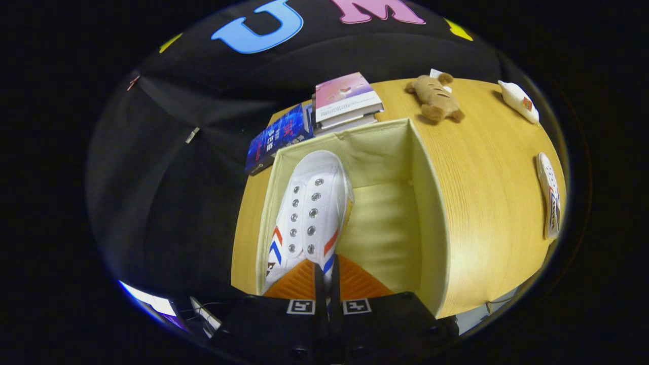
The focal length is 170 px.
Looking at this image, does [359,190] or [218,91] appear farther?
[218,91]

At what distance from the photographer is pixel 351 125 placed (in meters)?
0.36

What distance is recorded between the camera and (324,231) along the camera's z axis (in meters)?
0.13

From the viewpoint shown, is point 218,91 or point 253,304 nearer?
point 253,304

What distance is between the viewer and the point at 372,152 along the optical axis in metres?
0.24

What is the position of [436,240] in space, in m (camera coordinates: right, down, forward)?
(0.112, 0.061, 0.139)

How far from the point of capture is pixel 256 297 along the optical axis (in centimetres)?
6.5

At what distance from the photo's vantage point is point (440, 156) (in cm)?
29.9

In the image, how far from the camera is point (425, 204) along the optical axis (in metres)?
0.20

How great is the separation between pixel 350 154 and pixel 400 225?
0.17 metres

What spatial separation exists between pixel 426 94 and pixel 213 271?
45.93 inches

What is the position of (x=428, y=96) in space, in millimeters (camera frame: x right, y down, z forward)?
(257, -275, 305)

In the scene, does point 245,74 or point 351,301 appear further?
point 245,74

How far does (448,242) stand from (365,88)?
424mm

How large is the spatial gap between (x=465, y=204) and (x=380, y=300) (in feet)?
0.94

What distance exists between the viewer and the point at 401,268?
9.07 inches

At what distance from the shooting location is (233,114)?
27.35 inches
